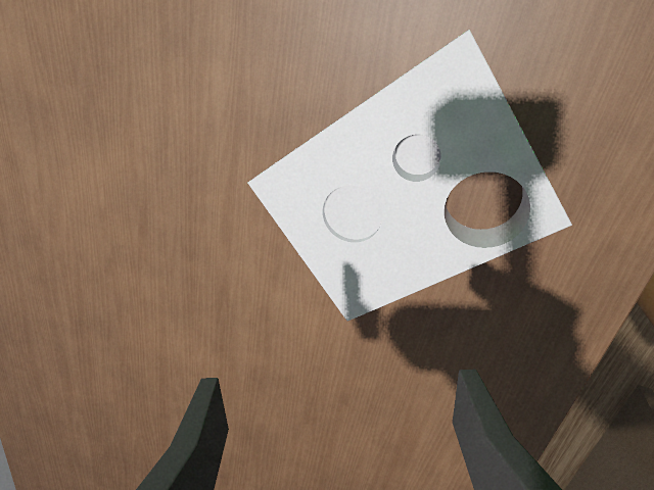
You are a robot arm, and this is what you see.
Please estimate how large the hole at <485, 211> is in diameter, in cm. approx. 5.3 cm
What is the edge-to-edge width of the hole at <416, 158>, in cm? approx. 3.1 cm
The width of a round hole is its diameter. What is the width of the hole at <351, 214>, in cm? approx. 4.3 cm
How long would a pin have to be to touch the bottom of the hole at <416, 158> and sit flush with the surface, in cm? approx. 1.6 cm
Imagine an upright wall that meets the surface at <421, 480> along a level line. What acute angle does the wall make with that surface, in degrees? approx. 90°
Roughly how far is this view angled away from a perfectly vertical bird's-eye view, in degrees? approx. 30°
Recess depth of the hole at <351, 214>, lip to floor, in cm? approx. 0.6 cm
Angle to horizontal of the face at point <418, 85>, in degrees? approx. 0°
